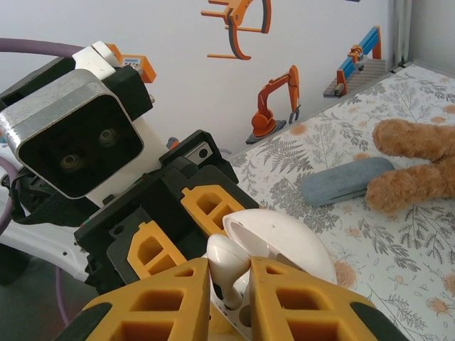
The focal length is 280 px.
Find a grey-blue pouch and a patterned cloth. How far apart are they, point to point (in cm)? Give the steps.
Grey-blue pouch: at (342, 182), depth ≈ 48.3 cm
Patterned cloth: at (395, 259), depth ≈ 40.2 cm
Difference in the image plane ≈ 11.7 cm
Depth difference = 48.3 − 40.2 = 8.1 cm
Total distance = √(difference in the image plane² + depth difference²) = √(11.7² + 8.1²) = 14.2 cm
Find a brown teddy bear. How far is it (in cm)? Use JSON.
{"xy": [399, 188], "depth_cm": 40.9}
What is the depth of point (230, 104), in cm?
69.8
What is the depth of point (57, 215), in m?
0.184
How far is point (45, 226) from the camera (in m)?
0.383
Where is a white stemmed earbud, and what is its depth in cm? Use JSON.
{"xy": [229, 262], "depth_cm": 8.8}
